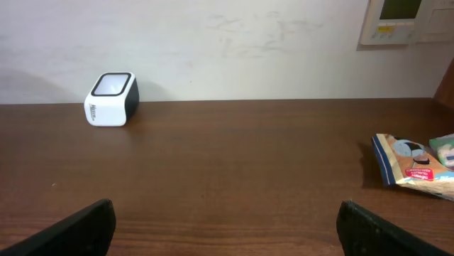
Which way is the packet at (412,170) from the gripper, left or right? right
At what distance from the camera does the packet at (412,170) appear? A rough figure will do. 12 inches
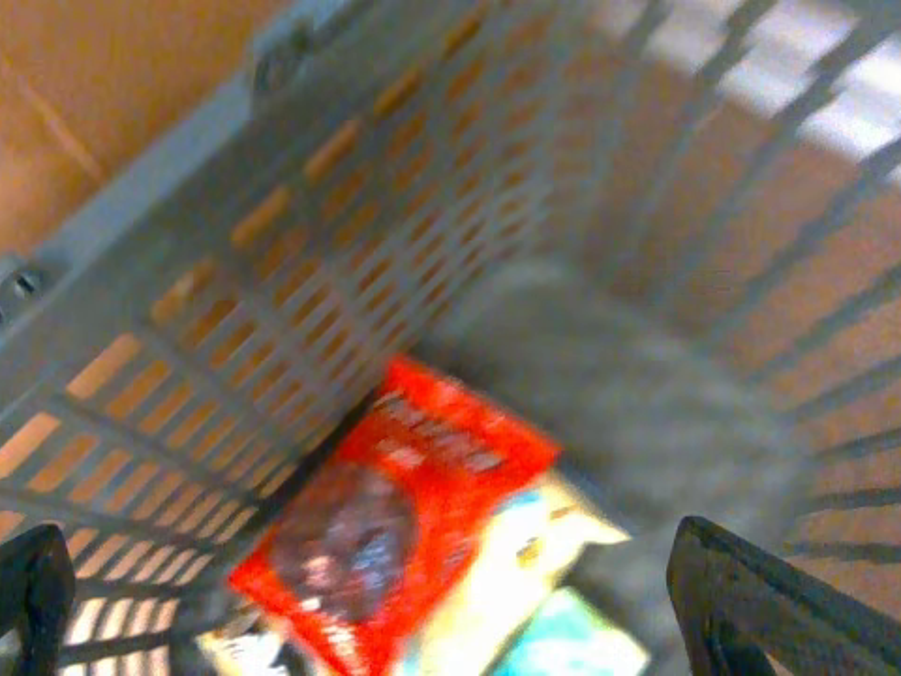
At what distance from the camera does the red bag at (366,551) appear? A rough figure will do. 12 inches
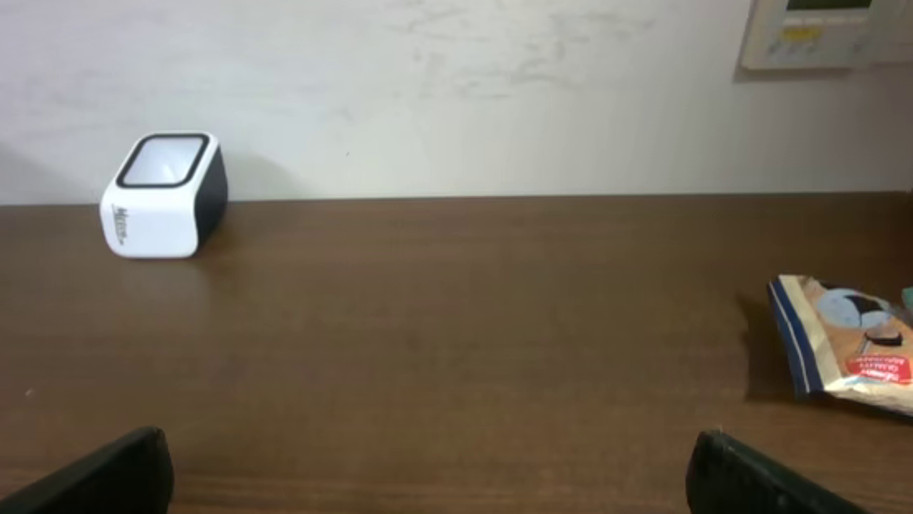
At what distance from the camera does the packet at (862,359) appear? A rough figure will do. 12 inches
